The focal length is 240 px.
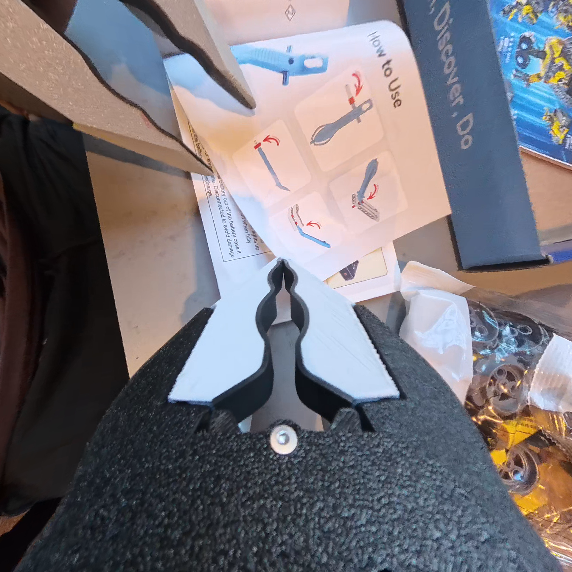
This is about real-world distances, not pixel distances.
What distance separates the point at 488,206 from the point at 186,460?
20.8 centimetres

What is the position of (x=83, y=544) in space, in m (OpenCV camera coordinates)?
(-0.032, 0.041, 0.038)

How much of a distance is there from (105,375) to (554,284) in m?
0.407

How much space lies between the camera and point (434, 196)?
0.175 meters

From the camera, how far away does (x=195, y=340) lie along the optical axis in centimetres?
8.1

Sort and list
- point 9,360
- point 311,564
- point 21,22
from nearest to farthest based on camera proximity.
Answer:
point 311,564 < point 21,22 < point 9,360

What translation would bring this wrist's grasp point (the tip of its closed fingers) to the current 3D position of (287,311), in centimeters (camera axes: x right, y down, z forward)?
(0.2, 3.2, 1.9)

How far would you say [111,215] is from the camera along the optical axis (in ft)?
0.529

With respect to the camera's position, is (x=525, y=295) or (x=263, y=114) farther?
(x=525, y=295)

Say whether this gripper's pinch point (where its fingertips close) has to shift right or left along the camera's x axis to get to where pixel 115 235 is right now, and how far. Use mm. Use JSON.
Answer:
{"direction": "left", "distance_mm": 114}

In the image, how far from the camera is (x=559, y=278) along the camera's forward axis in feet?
0.667

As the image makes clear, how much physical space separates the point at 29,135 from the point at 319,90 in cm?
30.2

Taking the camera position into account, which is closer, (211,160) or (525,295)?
(211,160)

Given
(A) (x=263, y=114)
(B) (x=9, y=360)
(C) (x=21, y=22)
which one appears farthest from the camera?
(B) (x=9, y=360)

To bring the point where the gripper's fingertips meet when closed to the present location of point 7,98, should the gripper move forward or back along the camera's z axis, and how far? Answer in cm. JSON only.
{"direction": "back", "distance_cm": 6.1}

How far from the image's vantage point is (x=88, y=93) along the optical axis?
0.100 meters

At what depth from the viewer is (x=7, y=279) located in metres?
0.204

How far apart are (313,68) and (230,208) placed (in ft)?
0.313

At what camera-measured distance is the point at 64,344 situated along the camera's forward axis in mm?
217

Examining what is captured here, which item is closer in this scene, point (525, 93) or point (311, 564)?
point (311, 564)

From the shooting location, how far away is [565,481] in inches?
6.02

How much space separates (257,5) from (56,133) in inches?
9.59

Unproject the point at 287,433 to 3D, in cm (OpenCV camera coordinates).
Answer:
(0.0, 3.3, 5.4)

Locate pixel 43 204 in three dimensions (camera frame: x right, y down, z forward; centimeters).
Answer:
(-23.0, -7.7, 22.7)

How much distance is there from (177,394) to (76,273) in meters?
0.238

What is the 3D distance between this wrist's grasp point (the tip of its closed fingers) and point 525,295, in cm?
20.6

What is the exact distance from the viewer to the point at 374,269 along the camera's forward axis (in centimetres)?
18.1
